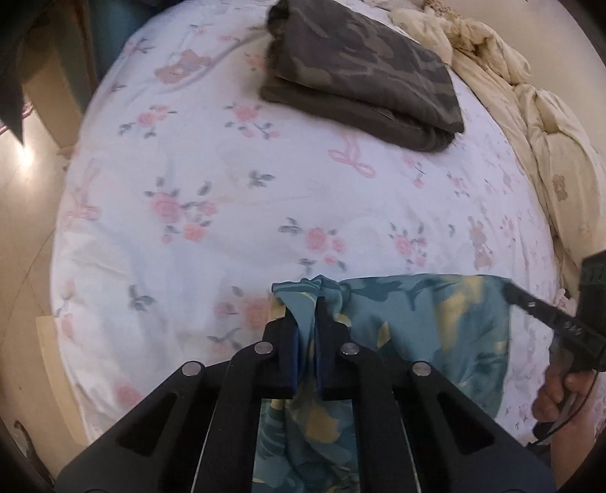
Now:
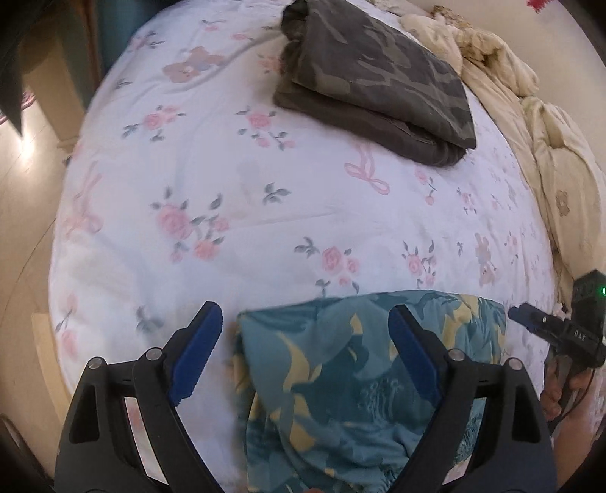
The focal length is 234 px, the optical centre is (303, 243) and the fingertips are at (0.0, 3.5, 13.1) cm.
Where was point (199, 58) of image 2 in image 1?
[188, 60]
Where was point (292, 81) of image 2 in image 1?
[275, 76]
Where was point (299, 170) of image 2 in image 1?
[284, 157]
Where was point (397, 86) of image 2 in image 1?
[380, 75]
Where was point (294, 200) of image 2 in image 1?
[278, 184]
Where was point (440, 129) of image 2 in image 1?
[425, 114]
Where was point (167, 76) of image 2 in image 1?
[159, 78]
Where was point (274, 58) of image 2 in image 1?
[259, 56]
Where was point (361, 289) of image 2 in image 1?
[347, 268]
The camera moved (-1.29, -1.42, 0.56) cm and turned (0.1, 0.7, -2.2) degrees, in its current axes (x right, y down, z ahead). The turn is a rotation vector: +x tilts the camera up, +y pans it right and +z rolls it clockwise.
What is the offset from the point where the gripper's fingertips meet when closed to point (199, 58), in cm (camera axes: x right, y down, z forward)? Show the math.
Match in image 1: (188, 60)
Lens distortion: too large to triangulate
Estimated depth ~ 16.7 cm
Right of the camera ~ -10.9 cm
Down from the camera ~ -19.3 cm
Offset = (right, down, depth) - fingertips = (-10.9, -19.3, 16.7) - (0.0, 3.5, 13.1) = (-10.9, -22.8, 3.6) cm
Would the fingertips close on that exact spot? no
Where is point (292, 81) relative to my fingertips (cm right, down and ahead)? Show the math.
Match in image 1: (275, 76)
Lens distortion: too large to triangulate
Estimated depth ~ 17.3 cm
Right of the camera ~ -1.1 cm
Down from the camera ~ -14.6 cm
Offset = (right, down, depth) - fingertips = (-1.1, -14.6, 17.3) - (0.0, 3.5, 13.1) = (-1.1, -18.1, 4.2) cm
Would the fingertips close on that exact spot? no
